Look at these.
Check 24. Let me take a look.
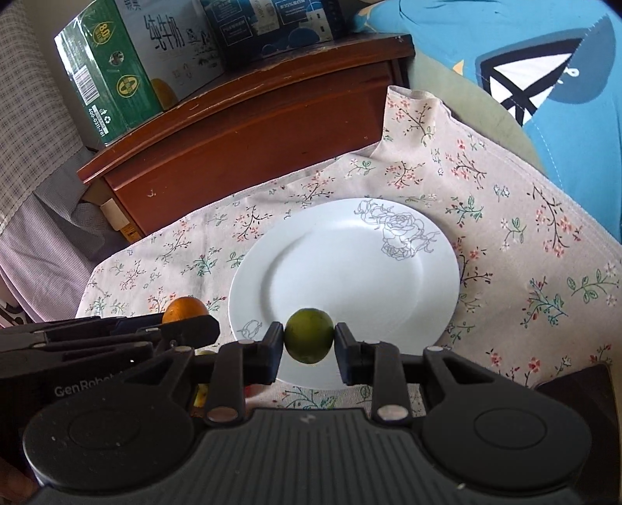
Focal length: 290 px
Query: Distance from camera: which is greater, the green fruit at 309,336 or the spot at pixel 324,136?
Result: The spot at pixel 324,136
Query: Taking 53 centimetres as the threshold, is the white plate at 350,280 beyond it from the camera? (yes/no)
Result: No
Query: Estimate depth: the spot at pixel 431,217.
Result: 26.8 centimetres
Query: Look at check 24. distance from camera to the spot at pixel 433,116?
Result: 28.1 centimetres
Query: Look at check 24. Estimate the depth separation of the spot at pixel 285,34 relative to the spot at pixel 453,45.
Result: 23.0 centimetres
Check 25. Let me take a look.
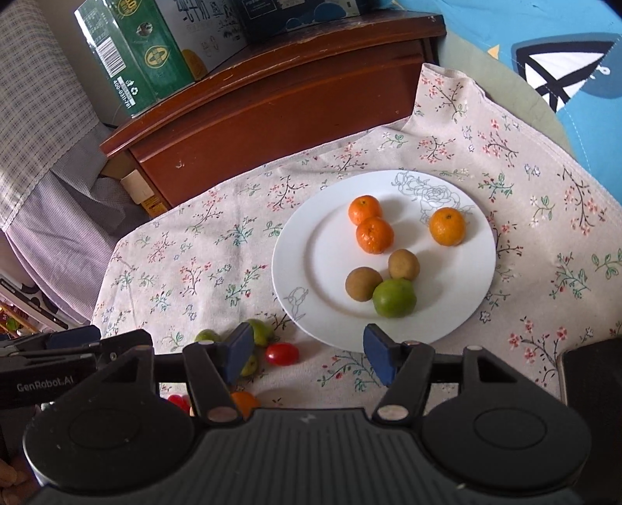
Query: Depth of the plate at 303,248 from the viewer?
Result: 28.3 centimetres
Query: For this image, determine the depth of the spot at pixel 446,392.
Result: 16.8 centimetres
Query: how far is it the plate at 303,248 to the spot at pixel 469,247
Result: 15.5 centimetres
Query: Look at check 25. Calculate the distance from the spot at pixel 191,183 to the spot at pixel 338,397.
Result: 36.4 centimetres
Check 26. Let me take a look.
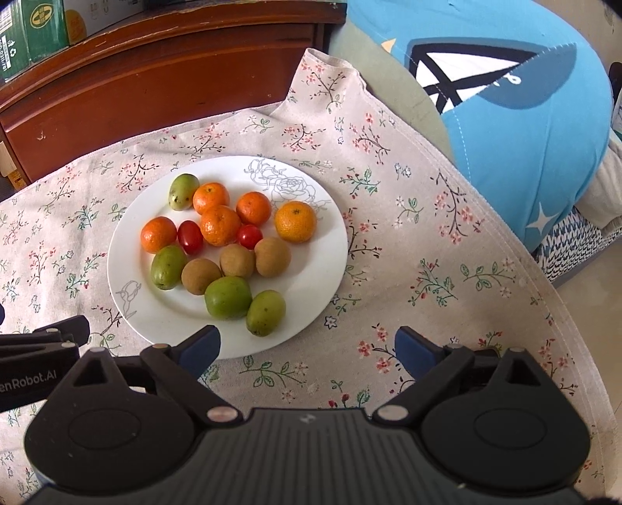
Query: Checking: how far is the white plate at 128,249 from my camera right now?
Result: 21.6 centimetres
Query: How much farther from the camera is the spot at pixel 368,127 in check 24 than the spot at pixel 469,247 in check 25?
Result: 13.3 centimetres
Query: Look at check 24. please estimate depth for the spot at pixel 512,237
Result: 20.6 centimetres
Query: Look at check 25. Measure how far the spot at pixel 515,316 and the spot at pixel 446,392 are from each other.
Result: 8.2 centimetres
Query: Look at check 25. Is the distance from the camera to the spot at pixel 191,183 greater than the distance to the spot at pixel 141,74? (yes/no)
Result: Yes
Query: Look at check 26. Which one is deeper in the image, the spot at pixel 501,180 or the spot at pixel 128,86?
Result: The spot at pixel 128,86
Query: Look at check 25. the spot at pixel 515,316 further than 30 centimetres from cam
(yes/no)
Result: No
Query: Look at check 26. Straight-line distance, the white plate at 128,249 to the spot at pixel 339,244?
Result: 18.1 centimetres
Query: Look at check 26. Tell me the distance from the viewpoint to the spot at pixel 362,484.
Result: 3.7 centimetres
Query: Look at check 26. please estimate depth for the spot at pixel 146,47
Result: 21.5 centimetres
